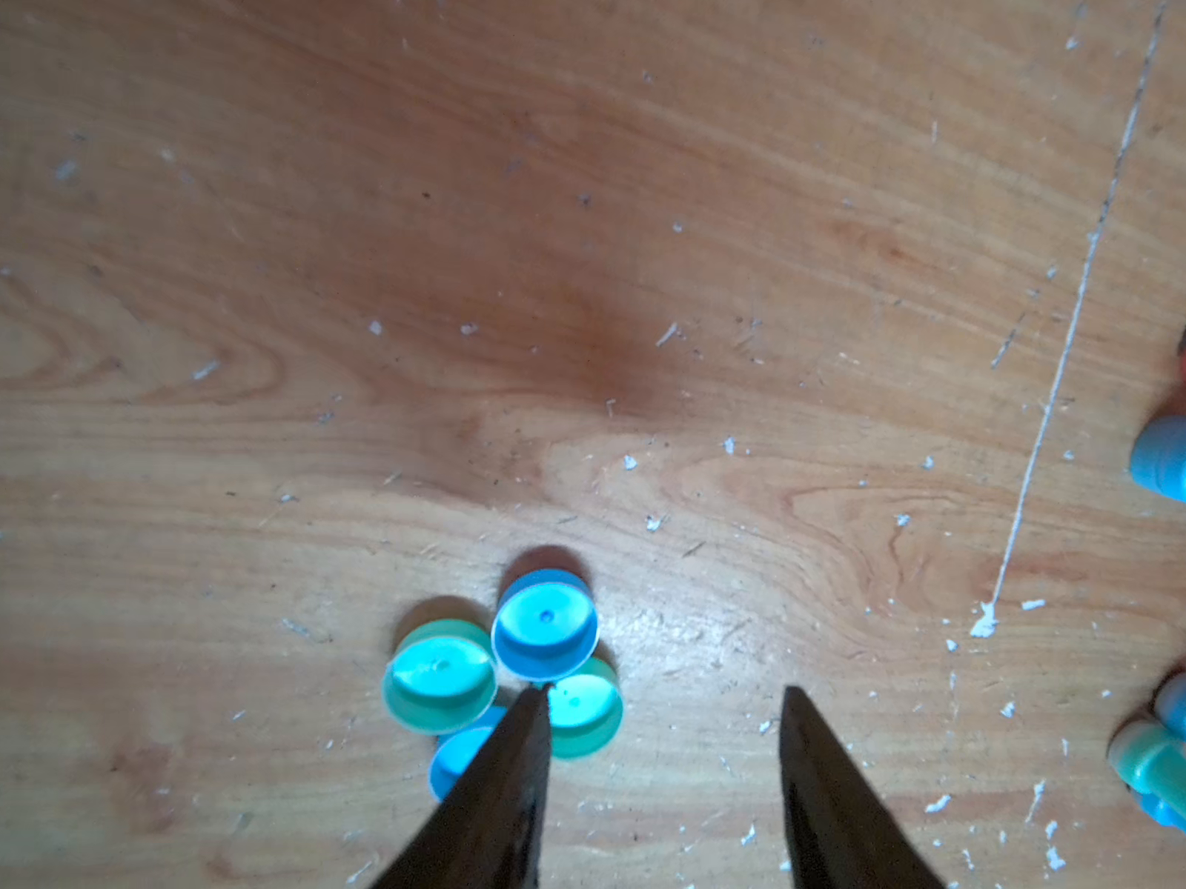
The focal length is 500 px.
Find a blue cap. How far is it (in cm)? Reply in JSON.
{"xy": [544, 624], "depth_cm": 13.1}
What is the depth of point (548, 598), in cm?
12.8
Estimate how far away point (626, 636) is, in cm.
14.1
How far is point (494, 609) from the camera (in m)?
0.13
